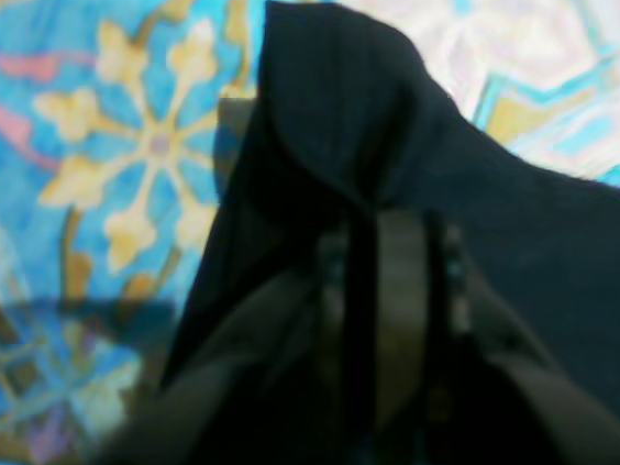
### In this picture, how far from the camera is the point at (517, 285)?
15.0 cm

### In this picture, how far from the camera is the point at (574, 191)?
15.6 cm

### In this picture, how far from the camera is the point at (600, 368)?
15.0 cm

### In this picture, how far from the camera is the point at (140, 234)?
15.7 cm

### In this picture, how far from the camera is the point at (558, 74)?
16.8 cm

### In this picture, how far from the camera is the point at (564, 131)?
16.6 cm

